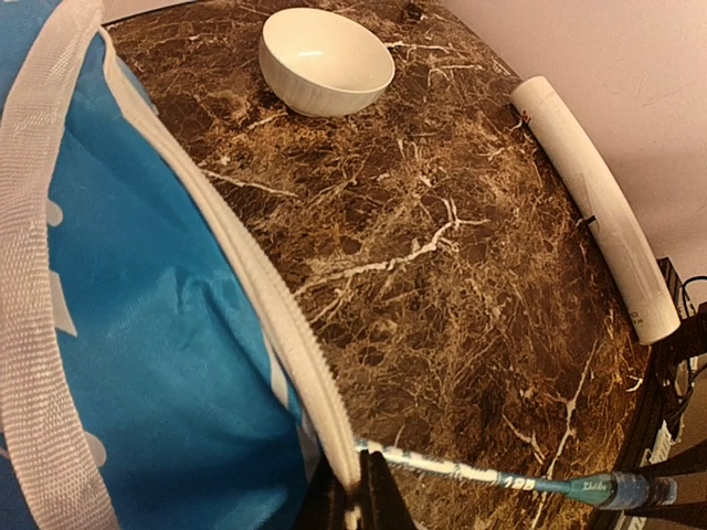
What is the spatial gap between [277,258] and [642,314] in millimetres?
445

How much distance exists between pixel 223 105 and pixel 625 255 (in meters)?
0.488

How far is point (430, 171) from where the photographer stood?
0.354m

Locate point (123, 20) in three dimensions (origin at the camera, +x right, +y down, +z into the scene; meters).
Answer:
(-0.236, -0.263, 0.298)

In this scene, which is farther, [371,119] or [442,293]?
[371,119]

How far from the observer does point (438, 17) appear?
53.3 cm

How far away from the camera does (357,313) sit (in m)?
0.268

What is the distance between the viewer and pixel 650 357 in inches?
15.95

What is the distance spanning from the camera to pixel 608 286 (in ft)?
1.358

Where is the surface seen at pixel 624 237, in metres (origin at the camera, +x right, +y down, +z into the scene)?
(0.357, -0.036, 0.391)

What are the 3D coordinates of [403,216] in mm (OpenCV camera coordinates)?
(51, -42, 318)

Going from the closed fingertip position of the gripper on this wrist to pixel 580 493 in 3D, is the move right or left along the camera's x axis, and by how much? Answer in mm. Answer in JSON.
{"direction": "right", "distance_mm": 129}

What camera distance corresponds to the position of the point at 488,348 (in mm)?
299

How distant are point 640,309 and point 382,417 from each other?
37.8 cm

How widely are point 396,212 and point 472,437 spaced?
19.4cm

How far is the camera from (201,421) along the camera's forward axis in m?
0.106

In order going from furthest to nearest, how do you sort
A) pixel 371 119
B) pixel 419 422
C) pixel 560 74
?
pixel 560 74 → pixel 371 119 → pixel 419 422

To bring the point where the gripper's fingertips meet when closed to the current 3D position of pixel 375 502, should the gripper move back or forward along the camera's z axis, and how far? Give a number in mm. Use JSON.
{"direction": "back", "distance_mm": 26}

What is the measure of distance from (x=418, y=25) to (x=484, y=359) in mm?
480

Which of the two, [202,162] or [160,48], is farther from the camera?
[160,48]

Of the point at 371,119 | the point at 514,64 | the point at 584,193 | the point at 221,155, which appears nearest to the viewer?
the point at 221,155

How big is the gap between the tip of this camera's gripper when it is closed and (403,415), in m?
0.170

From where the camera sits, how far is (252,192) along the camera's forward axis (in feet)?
0.896

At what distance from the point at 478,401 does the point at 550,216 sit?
0.259m

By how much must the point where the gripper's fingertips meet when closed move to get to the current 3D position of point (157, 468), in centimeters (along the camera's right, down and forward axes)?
(-6.2, 1.0, 0.6)

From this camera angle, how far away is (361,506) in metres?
0.071

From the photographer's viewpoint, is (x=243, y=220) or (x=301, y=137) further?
(x=301, y=137)
